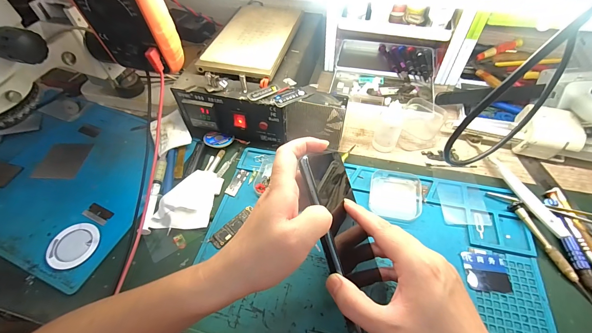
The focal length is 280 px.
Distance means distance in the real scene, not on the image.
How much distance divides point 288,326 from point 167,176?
9.95 inches

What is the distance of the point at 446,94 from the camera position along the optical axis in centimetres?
43.1

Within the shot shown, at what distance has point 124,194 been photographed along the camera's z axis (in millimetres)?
390

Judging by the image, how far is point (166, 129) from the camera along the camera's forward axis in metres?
0.436

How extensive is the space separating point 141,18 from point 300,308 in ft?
1.087

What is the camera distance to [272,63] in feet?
1.288

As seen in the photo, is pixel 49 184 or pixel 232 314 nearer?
pixel 232 314

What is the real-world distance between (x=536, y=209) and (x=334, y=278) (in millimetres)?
269

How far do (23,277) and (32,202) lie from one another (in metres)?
0.102

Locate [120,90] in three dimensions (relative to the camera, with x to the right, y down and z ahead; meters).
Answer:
(-0.296, -0.129, 0.473)

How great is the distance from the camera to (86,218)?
14.64 inches

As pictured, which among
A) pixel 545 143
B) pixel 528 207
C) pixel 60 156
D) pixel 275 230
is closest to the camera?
pixel 275 230

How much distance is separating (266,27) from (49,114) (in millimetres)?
397

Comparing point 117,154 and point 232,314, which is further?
point 117,154

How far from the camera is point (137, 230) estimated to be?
1.060ft

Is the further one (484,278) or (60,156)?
(60,156)

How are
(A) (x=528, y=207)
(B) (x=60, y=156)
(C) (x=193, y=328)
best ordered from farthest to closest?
(B) (x=60, y=156) > (A) (x=528, y=207) > (C) (x=193, y=328)

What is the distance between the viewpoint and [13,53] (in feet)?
0.850

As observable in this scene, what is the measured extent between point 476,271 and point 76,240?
0.466m

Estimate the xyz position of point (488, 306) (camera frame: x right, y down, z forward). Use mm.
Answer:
(199, 144, 290)

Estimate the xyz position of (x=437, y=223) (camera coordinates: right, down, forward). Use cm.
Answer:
(17.5, 7.0, 34.7)

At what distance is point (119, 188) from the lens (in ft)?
1.297

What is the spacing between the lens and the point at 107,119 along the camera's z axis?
472 mm
